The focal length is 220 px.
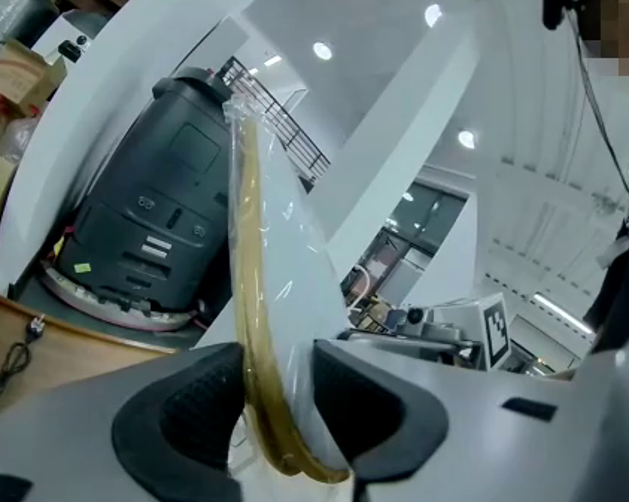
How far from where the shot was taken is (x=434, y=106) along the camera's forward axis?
73.5 centimetres

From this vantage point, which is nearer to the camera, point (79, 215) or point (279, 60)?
point (79, 215)

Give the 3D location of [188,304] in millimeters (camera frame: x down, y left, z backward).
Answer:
(264, 592, -953)

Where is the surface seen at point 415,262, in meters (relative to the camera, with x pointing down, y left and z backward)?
(0.320, -2.626, -5.741)

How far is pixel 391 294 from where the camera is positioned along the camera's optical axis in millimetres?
5704

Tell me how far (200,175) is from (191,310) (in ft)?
2.268

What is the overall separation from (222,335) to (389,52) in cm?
428.8

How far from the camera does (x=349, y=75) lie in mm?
3705

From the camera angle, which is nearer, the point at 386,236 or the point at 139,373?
the point at 139,373

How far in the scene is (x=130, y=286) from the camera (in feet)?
2.202

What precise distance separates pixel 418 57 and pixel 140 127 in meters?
1.174

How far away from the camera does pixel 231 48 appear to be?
1.234 meters

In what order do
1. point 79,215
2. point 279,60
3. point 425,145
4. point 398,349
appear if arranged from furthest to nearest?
point 279,60 → point 425,145 → point 79,215 → point 398,349

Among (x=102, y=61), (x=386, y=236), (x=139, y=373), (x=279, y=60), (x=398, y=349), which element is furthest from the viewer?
(x=386, y=236)

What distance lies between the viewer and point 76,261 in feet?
1.690

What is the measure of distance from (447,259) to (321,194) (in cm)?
531.7

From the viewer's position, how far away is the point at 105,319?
603 millimetres

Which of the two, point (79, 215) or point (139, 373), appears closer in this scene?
point (139, 373)

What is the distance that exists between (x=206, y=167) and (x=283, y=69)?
4955 mm

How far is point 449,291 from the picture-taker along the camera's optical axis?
483.5 cm

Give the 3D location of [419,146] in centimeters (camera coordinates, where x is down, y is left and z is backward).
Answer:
(-38.3, -40.2, -77.3)

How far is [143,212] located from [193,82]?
0.454 metres

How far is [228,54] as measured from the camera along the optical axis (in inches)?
49.09
